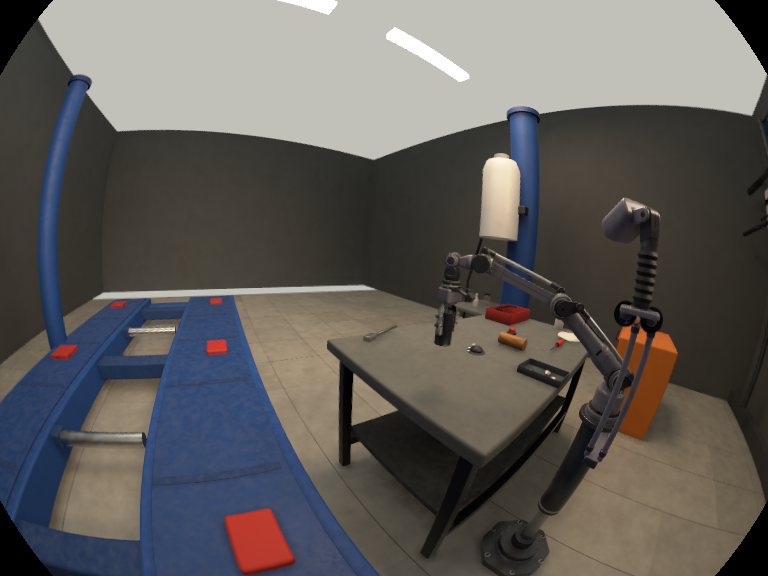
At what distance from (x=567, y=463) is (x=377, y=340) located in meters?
1.049

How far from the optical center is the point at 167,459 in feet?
2.495

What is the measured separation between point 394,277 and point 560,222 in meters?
4.620

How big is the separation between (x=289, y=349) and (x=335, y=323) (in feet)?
4.342

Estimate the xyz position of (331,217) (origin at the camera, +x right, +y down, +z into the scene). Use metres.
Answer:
(-1.566, -2.103, 7.599)

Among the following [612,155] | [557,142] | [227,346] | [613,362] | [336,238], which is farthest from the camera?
[336,238]

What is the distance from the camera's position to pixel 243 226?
6.163m

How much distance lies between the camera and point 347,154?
7.458 metres

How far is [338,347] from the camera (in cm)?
120.8

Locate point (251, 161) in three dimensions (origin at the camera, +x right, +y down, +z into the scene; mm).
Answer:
(-3535, -3375, 5892)

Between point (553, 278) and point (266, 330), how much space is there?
465.1 cm

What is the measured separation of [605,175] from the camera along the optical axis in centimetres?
284.1

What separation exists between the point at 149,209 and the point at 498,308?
751.8 centimetres

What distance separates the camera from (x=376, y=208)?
796.3 cm

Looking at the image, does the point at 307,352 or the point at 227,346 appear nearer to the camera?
the point at 227,346

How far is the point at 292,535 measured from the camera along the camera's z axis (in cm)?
61.5

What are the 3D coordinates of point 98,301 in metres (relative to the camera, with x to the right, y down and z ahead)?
(-6.304, 0.298, 3.370)

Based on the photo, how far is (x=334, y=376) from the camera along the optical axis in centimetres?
257.9

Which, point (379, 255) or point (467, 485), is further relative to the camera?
point (379, 255)

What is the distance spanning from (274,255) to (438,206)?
4.498 meters

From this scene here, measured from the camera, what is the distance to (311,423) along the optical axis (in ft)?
5.850

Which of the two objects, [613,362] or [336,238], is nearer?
[613,362]

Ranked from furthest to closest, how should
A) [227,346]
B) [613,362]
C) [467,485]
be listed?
[227,346] > [467,485] > [613,362]
